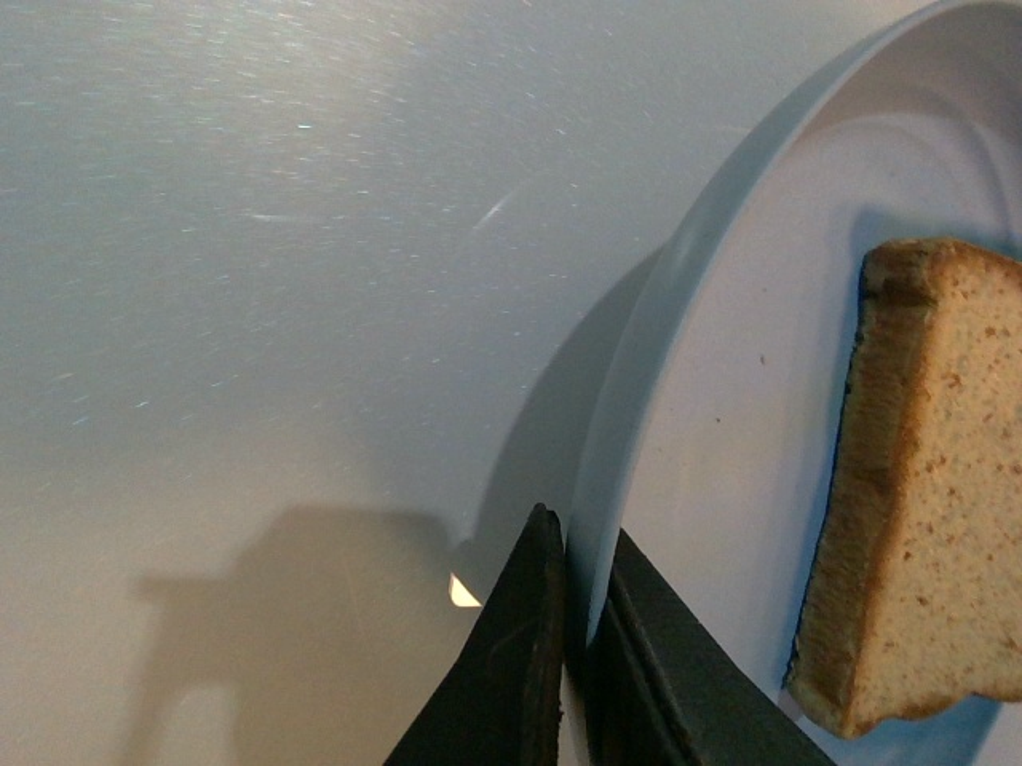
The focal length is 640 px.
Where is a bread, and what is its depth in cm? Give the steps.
Position in the image: (911, 626)
Edges: (903, 241), (903, 717)
Size in the image = 717 - 241 = 476 px
True size ≈ 11.1 cm
Distance = focal length * true size / size in the image = 640 * 11.1 / 476 = 14.9 cm
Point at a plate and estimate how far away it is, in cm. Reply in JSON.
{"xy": [899, 142], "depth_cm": 13.1}
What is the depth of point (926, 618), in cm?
14.6
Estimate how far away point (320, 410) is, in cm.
15.1
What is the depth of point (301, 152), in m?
0.14
